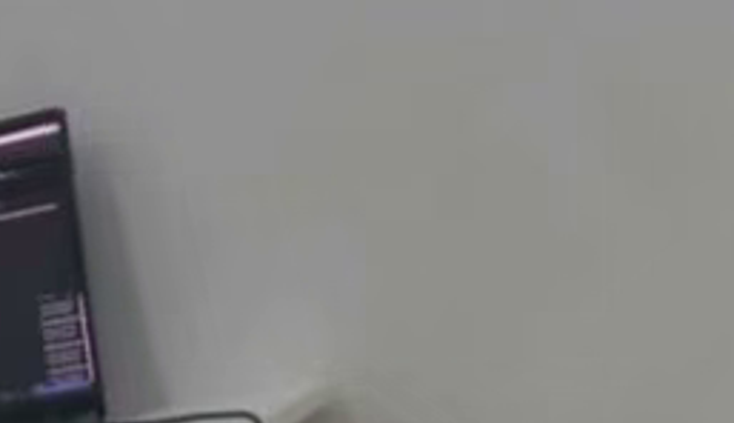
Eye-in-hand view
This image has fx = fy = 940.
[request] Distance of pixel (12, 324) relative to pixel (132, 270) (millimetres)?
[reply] 105 millimetres
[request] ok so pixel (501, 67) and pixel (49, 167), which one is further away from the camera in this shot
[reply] pixel (49, 167)
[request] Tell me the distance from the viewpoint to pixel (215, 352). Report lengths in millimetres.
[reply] 815 millimetres
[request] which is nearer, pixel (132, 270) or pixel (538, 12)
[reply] pixel (538, 12)
